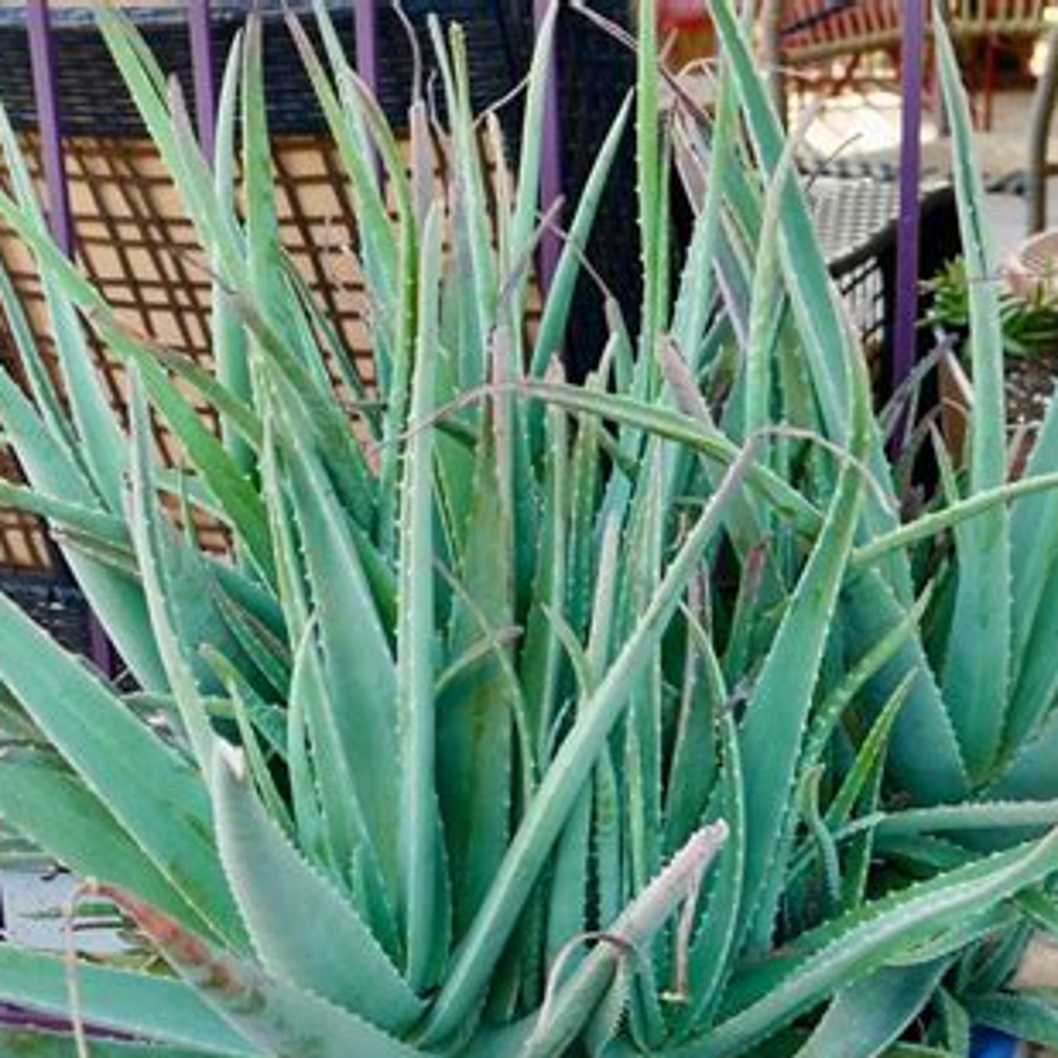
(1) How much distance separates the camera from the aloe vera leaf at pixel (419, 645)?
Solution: 171.1cm
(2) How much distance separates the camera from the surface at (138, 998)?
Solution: 176.2cm
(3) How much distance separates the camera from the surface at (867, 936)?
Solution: 171.8cm
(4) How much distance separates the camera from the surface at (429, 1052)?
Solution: 177.5cm
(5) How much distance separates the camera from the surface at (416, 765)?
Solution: 172.4cm
